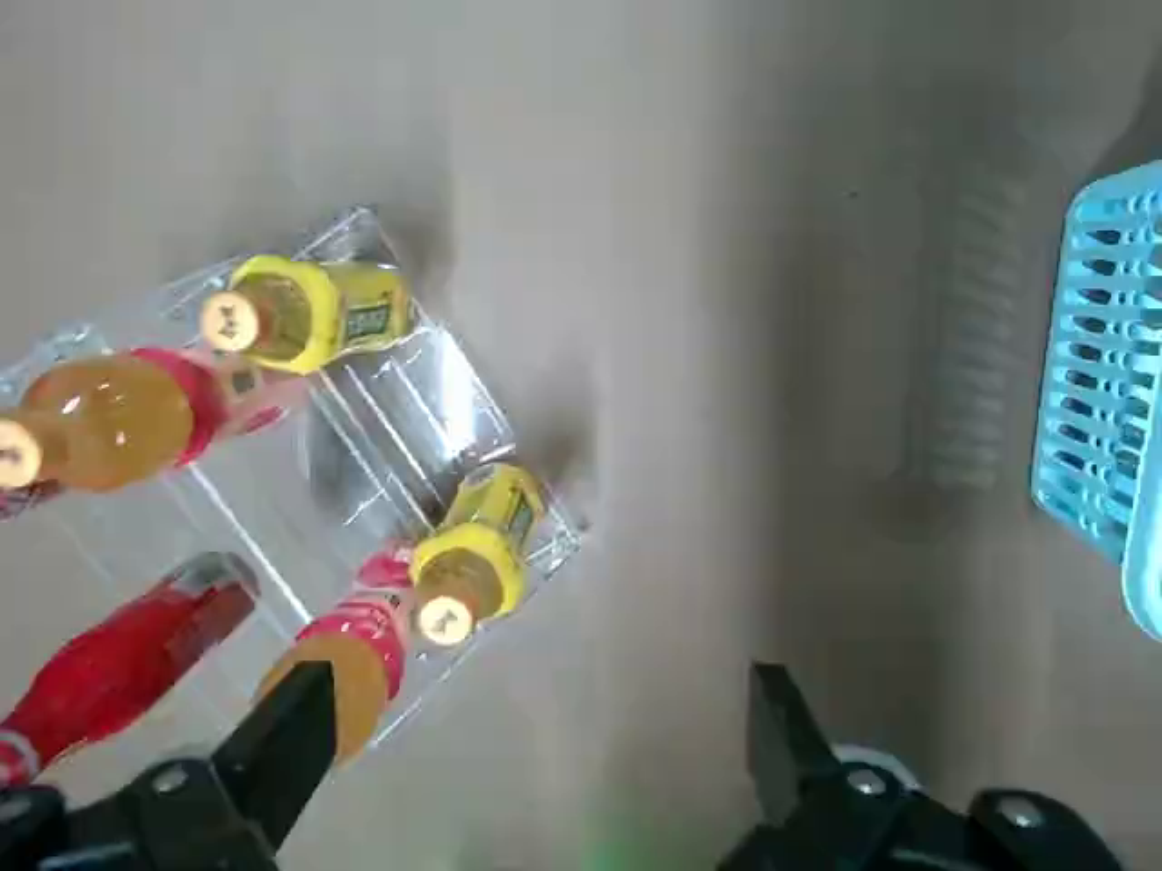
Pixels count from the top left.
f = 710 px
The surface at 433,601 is 8.6 inches above the table.
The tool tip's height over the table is 16.5 inches.
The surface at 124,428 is 10.0 inches above the table.
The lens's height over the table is 22.0 inches.
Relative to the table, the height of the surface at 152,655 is 9.7 inches.
